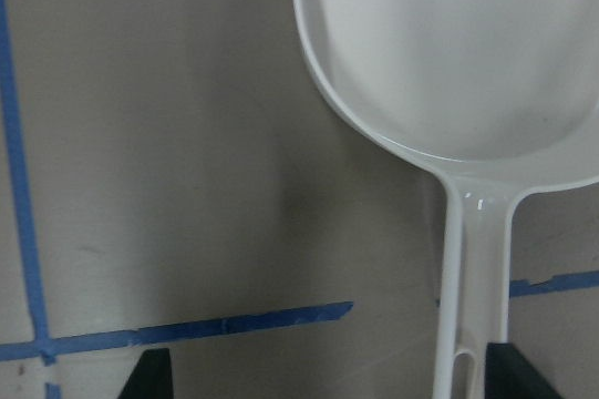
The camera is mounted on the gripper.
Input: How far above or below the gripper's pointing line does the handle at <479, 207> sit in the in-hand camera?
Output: 3.0 cm up
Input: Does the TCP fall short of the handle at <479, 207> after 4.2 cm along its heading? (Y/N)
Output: Y
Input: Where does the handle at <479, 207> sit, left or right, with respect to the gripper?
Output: Right
